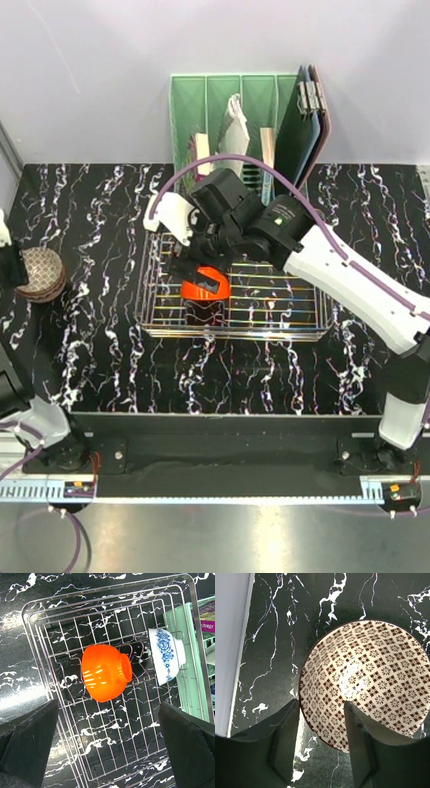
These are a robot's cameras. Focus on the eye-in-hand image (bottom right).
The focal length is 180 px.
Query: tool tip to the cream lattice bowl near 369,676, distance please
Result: approximately 84 millimetres
